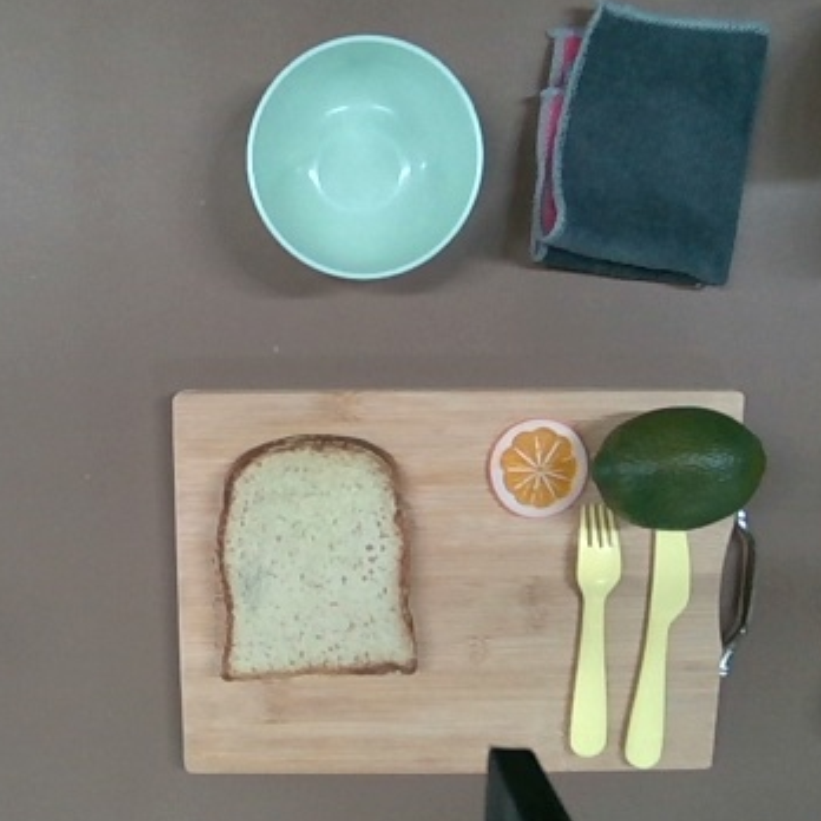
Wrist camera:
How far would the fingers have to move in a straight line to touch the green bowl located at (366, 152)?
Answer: It measures 16 inches.
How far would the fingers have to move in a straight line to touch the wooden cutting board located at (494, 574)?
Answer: It measures 16 inches.
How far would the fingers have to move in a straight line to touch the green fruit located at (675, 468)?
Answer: It measures 15 inches.
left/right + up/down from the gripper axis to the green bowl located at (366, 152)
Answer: Go 2 inches right and 7 inches up.
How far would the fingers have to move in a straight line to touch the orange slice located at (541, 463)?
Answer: It measures 16 inches.
